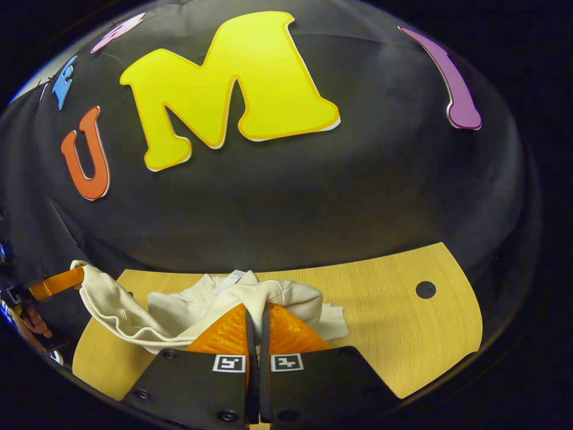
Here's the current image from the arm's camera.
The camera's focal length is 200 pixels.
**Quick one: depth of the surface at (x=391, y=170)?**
About 29.2 centimetres.

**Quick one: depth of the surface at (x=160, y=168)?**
About 30.5 centimetres.

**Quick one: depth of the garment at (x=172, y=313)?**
About 35.4 centimetres.

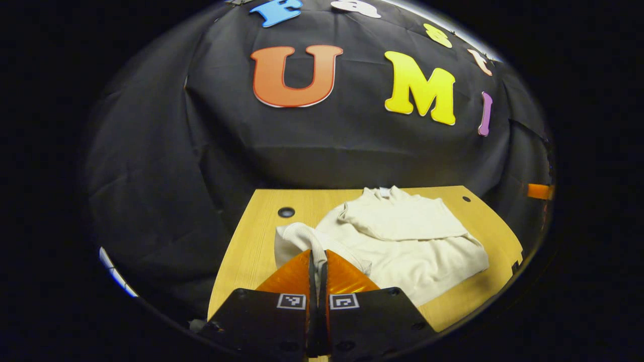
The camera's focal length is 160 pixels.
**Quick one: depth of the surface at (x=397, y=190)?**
About 56.2 centimetres.

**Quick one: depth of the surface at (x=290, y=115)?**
About 45.6 centimetres.

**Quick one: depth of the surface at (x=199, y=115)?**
About 39.4 centimetres.

